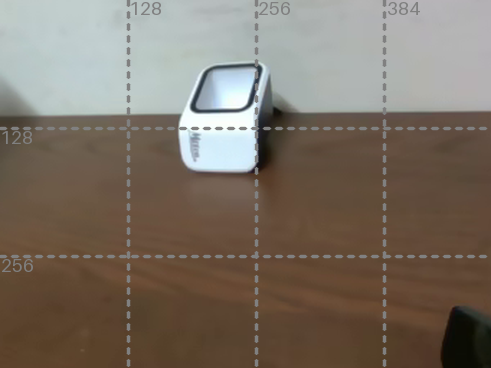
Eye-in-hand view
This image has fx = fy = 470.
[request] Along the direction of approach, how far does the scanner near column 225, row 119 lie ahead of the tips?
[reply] 397 millimeters or so.
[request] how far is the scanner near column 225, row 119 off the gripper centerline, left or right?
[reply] Estimate: 26 millimeters to the right.
